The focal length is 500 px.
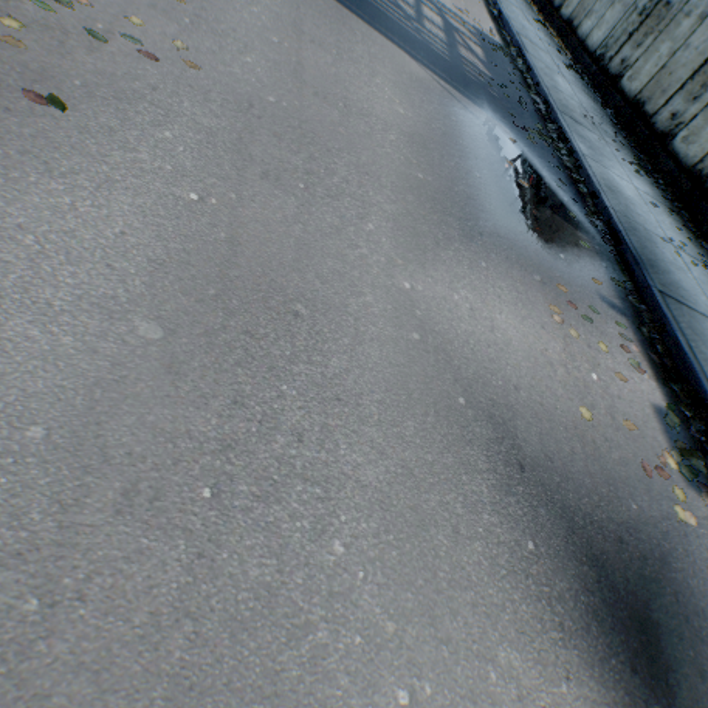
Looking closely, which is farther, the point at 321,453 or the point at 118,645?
the point at 321,453

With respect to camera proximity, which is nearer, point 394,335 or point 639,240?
point 394,335

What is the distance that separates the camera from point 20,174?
112 inches

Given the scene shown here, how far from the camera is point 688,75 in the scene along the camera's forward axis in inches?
417

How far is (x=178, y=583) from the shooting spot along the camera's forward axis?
2070mm

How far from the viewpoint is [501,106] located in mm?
8558

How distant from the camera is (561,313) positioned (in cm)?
492

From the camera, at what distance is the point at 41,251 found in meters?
2.62

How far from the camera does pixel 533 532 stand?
121 inches

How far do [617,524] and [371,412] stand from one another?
6.51ft

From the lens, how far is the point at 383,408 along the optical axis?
3.08 meters

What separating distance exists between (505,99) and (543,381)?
721 cm

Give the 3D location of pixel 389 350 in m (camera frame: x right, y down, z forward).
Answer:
(0.26, -0.03, 3.41)

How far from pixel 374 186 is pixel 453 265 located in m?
1.08

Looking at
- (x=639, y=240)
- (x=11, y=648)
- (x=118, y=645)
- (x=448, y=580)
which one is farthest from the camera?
(x=639, y=240)

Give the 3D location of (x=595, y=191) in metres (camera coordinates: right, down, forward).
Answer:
(3.95, -2.65, 7.67)

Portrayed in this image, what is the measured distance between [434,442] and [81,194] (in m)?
2.58

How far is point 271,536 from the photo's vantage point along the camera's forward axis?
234 cm

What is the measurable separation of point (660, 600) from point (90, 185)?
4444mm

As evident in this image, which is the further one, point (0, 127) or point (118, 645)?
point (0, 127)

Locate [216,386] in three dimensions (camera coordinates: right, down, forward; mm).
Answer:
(-705, 159, 2638)

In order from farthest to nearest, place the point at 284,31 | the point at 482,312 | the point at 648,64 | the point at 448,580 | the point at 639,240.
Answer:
the point at 648,64
the point at 639,240
the point at 284,31
the point at 482,312
the point at 448,580

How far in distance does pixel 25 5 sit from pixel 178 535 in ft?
13.6
